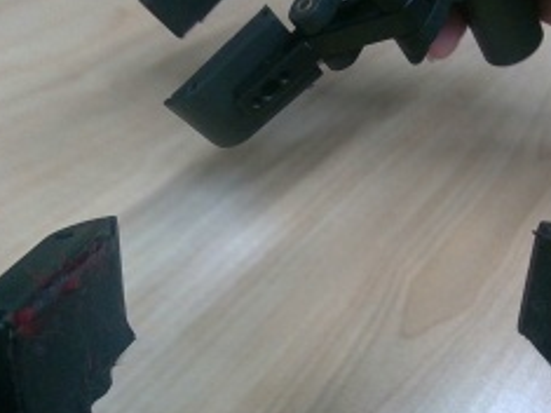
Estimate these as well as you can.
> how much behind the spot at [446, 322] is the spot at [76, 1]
10.3 centimetres.
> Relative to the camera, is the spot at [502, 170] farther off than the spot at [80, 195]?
Yes.
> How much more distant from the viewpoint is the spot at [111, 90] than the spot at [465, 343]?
6.6 centimetres.
